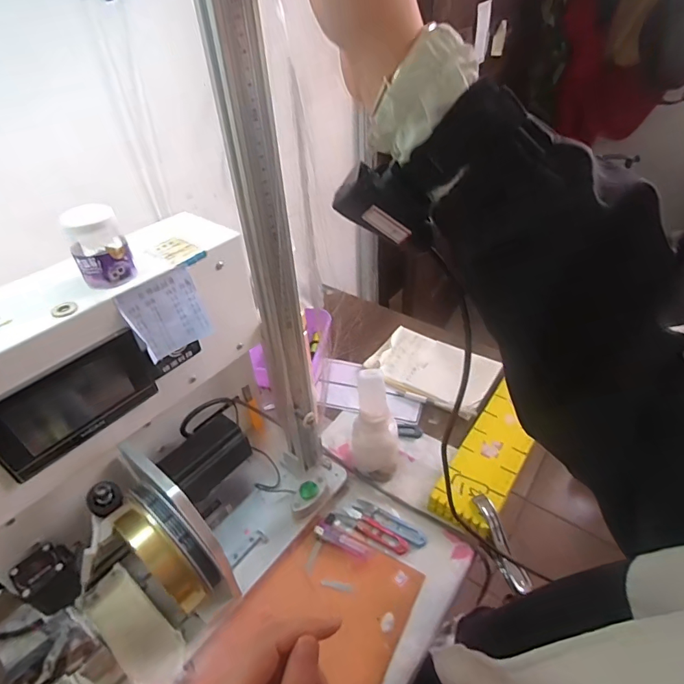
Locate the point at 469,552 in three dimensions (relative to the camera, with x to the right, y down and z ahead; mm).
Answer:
(156, 259, 532)

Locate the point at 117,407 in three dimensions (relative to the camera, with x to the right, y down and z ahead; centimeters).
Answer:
(-22.0, 6.4, 42.5)

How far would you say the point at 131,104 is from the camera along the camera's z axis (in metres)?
0.615

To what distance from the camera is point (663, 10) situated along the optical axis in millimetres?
1297

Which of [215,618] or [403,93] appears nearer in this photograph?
[403,93]

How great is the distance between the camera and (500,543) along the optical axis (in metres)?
0.529

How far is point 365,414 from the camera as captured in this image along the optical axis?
54.6 cm

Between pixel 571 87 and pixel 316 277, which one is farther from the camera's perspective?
pixel 571 87

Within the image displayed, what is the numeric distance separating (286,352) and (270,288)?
0.082m

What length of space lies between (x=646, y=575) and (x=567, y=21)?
1944 mm

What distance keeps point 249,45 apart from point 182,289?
0.222 metres

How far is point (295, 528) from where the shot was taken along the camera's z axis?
0.550m

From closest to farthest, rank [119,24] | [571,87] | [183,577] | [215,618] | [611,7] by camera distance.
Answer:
[183,577]
[215,618]
[119,24]
[611,7]
[571,87]

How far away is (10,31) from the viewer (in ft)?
1.725

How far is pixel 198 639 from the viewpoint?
452mm

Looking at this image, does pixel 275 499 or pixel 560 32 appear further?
pixel 560 32

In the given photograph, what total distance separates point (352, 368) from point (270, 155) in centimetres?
48.8

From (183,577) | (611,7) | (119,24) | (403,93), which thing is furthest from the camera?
(611,7)

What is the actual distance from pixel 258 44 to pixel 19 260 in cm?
50.4

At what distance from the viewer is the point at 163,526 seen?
14.36 inches

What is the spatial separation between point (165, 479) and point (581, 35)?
6.353ft

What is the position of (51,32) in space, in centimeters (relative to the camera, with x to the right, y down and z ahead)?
(-36.6, -39.1, 54.3)

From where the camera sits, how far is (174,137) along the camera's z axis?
670mm
